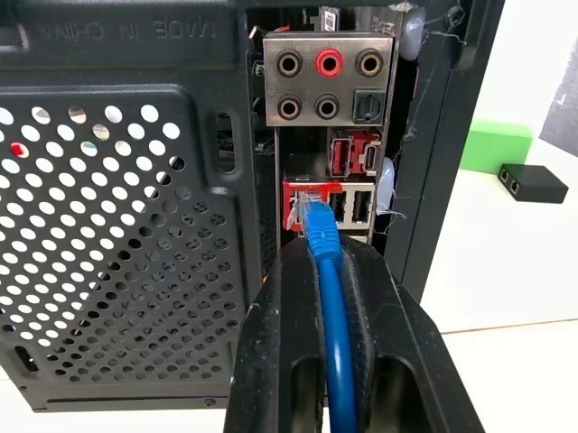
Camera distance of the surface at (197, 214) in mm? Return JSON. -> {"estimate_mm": 126}
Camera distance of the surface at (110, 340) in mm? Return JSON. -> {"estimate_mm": 160}
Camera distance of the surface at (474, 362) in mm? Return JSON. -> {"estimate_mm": 208}
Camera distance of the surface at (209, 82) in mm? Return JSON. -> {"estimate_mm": 103}
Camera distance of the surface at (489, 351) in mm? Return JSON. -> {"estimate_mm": 214}
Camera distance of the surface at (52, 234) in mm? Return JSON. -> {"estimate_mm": 129}
